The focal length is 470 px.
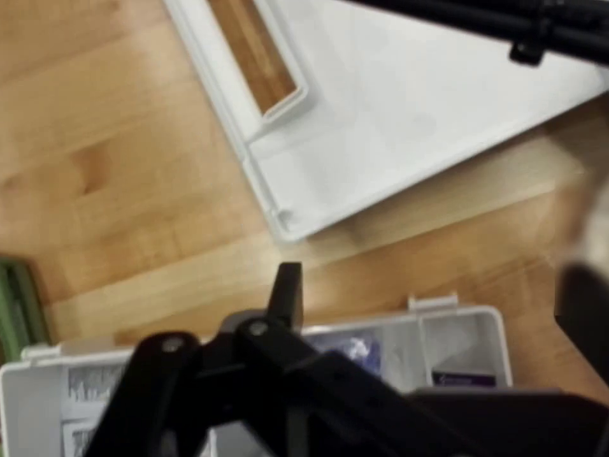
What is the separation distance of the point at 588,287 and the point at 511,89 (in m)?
0.131

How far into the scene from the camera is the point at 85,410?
26.5cm

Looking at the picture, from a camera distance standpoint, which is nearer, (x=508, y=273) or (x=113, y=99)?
(x=508, y=273)

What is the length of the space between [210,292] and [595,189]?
0.205m

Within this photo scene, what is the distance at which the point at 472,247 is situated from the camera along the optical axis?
0.229 m

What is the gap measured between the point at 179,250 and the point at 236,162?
58mm

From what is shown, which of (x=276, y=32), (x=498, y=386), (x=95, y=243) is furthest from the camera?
(x=95, y=243)

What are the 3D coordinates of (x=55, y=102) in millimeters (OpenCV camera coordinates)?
(-144, -74, 288)

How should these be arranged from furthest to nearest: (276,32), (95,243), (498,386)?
(95,243) → (276,32) → (498,386)

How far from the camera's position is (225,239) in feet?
0.848

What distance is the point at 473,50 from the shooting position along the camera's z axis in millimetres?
235

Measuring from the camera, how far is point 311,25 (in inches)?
10.05

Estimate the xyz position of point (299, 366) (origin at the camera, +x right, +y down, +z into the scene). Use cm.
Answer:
(-0.1, 2.7, 9.3)

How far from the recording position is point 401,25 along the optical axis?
0.802ft

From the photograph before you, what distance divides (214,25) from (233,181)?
0.264 feet

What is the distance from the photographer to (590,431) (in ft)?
0.260

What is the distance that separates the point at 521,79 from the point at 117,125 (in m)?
0.222

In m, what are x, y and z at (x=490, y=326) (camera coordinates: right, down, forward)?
(0.087, 0.046, 0.212)

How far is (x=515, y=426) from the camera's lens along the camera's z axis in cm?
8.2

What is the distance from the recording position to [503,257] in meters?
0.226

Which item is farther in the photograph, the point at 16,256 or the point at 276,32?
the point at 16,256

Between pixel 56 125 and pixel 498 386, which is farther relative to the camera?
pixel 56 125

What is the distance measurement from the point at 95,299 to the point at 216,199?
90mm
